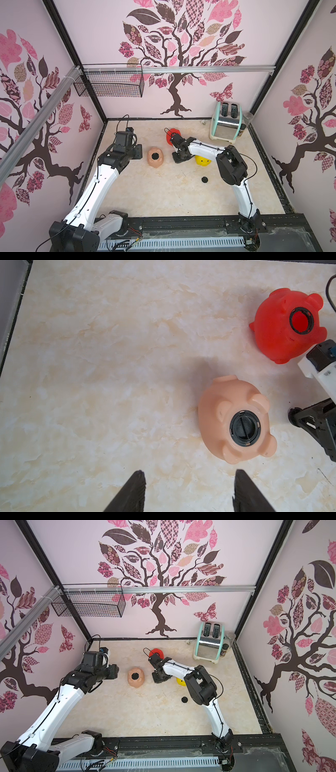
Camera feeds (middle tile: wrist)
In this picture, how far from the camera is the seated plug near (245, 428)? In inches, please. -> 9.0 in.
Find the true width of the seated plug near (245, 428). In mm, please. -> 42 mm.
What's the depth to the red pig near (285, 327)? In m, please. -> 0.280 m.
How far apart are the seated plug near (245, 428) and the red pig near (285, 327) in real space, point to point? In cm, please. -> 17.2 cm.
